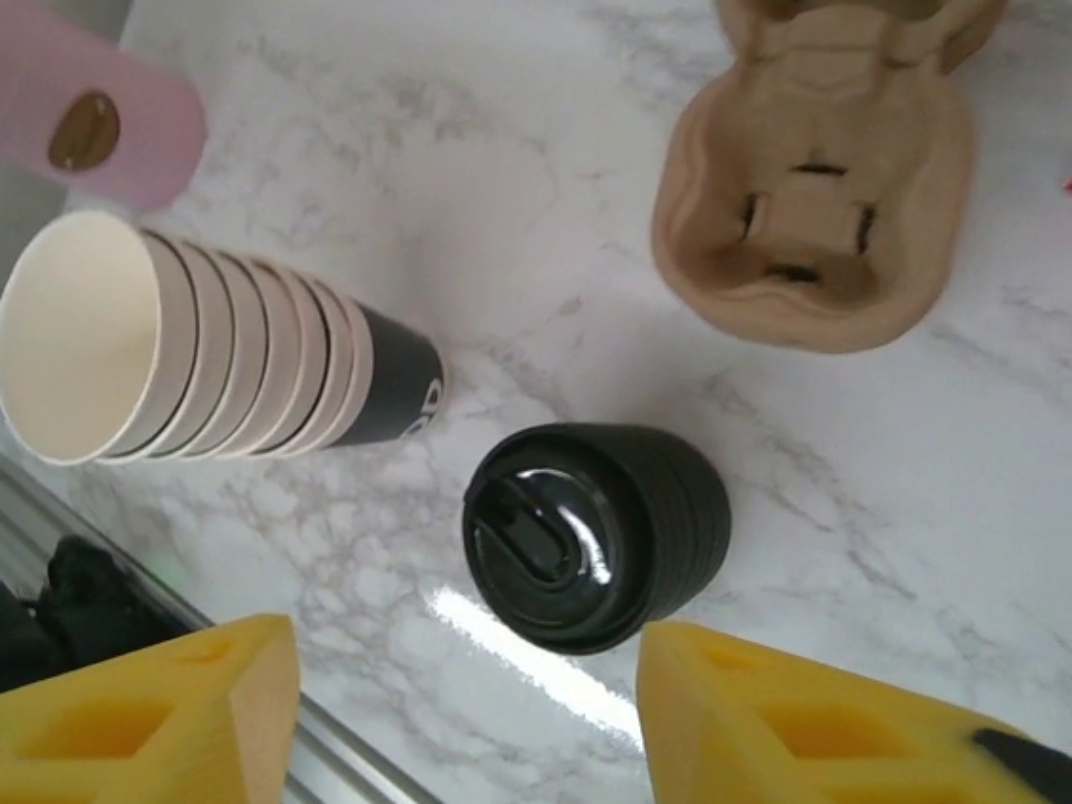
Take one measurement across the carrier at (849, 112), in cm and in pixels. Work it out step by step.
True size ~ 9.3 cm
Opposite edges: (714, 81), (974, 141)
Size in the image = sqrt((974 - 714)**2 + (141 - 81)**2) = 267 px
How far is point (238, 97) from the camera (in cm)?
53.9
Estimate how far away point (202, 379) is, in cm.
25.1
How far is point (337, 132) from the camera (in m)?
0.49
